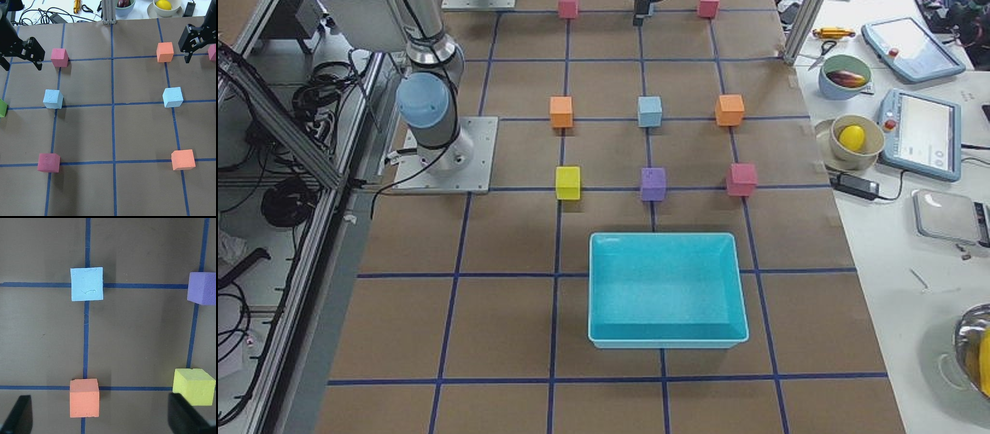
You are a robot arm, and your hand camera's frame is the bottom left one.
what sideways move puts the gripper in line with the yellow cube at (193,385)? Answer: 21.7 cm right or so.
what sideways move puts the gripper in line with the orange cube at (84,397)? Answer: 0.7 cm left or so.
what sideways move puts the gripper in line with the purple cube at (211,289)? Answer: 22.7 cm right or so.
